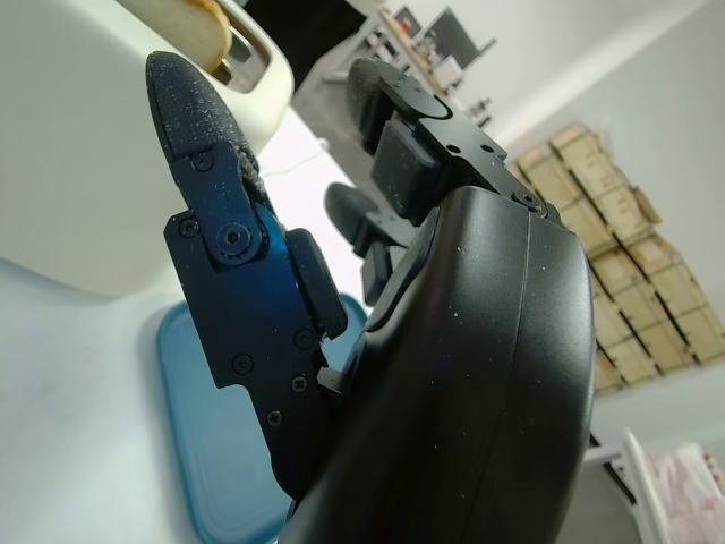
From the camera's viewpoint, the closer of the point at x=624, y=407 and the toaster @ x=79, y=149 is the toaster @ x=79, y=149.
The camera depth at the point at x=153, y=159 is 0.5 ft.
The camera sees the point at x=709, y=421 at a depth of 7.5 ft.
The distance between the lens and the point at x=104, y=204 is 0.5 ft.
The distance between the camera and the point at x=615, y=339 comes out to 8.4 ft.
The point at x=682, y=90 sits 7.1 ft from the camera.
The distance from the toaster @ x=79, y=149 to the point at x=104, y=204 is 0.1 ft.
